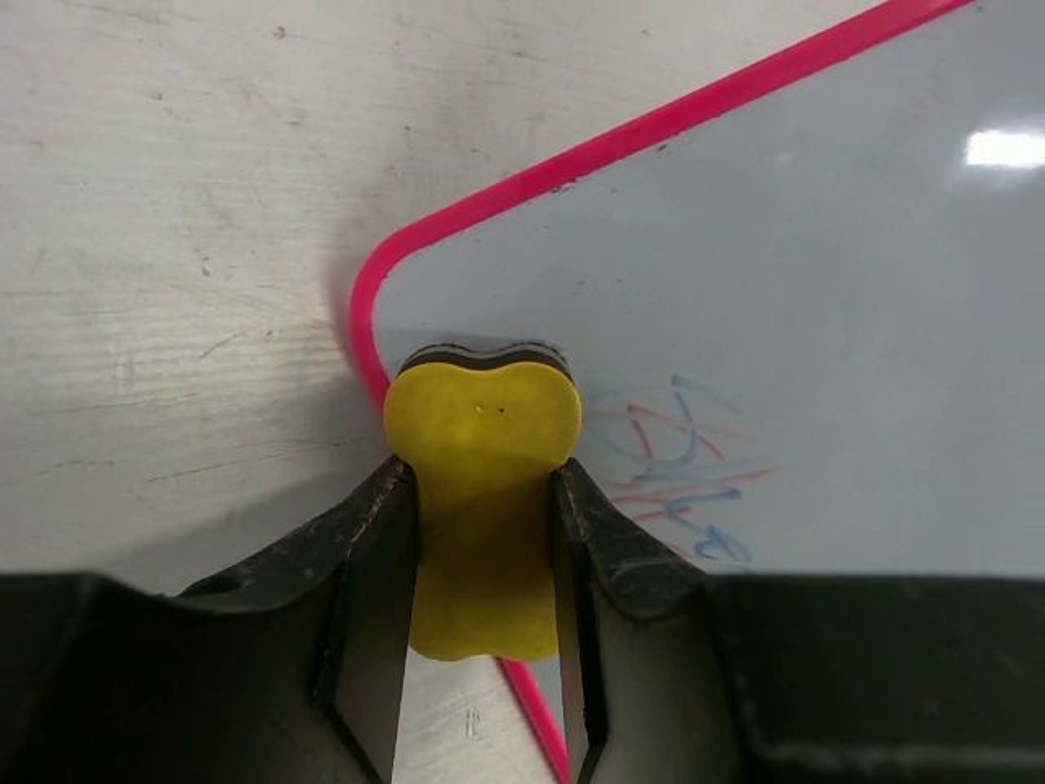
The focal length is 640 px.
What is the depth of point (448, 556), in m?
0.136
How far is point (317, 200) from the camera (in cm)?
15.4
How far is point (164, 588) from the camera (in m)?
0.131
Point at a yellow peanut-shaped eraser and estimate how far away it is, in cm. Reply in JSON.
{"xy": [485, 428], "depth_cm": 12.8}
